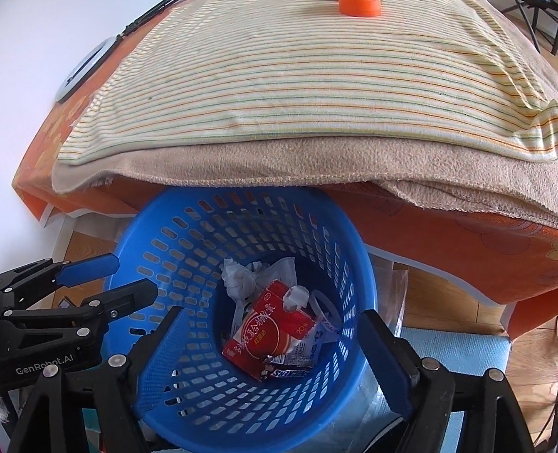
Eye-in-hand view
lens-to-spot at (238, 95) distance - 17 centimetres
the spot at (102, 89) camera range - 26 centimetres
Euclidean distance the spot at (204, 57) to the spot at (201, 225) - 19 centimetres
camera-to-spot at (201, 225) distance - 28 centimetres
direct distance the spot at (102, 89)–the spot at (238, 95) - 26 centimetres
